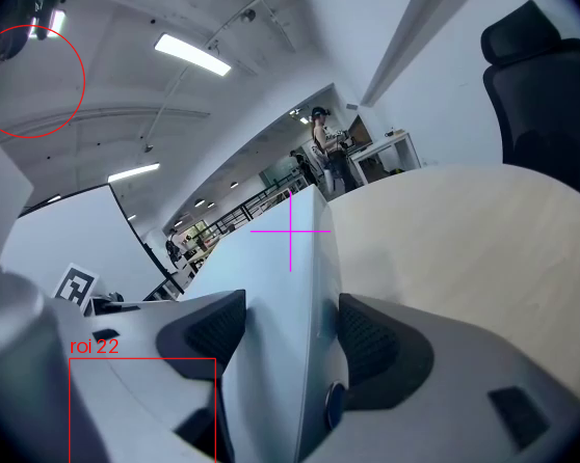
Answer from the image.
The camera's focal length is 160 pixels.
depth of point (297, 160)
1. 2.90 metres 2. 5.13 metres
2
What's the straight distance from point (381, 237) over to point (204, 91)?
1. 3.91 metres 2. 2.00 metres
1
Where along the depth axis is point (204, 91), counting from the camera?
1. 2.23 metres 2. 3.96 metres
1
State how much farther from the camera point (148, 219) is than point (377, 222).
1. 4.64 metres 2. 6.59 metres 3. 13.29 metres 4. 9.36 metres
1
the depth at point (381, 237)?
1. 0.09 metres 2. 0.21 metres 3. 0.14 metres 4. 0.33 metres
4
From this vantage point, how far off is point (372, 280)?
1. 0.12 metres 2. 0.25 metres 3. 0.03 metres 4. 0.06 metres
2
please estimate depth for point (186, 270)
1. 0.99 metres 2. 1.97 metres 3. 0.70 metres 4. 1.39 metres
2
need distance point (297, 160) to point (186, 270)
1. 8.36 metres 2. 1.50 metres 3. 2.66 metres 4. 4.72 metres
4
